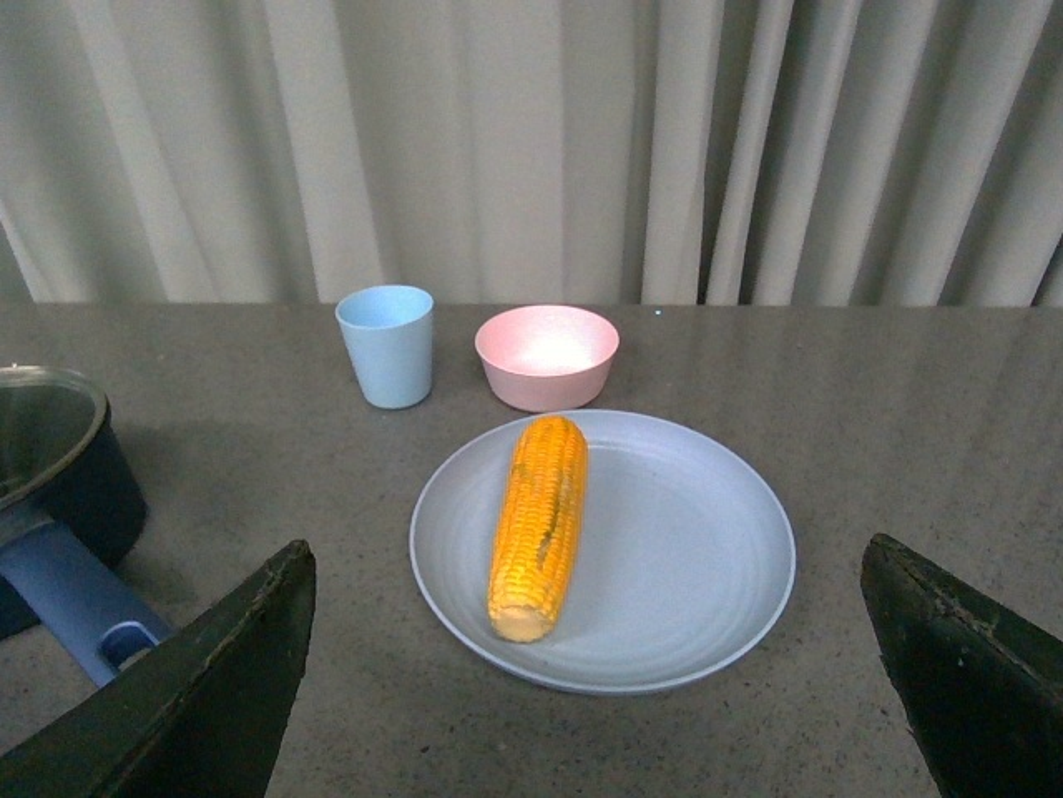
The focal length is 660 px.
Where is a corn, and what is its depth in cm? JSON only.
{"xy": [540, 524], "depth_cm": 36.7}
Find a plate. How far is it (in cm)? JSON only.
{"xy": [698, 551], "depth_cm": 40.8}
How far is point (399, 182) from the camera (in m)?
0.679
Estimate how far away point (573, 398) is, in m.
0.538
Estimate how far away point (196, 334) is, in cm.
67.7
